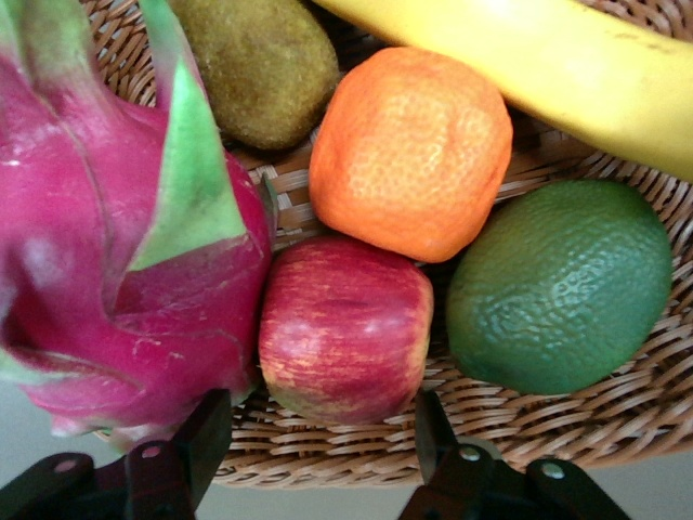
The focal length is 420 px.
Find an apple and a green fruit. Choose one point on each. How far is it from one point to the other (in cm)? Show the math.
Apple: pixel (348, 308), depth ≈ 13.9 cm
Green fruit: pixel (561, 284), depth ≈ 13.0 cm
Offset across the image ≈ 6.7 cm
Depth offset = 13.9 − 13.0 = 0.9 cm
Straight-line distance = √(offset across the image² + depth offset²) = √(6.7² + 0.9²) = 6.8 cm
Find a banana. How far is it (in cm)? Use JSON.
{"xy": [607, 80], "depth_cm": 12.5}
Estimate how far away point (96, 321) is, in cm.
11.7
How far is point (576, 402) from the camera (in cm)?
16.3
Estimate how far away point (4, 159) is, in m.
0.108
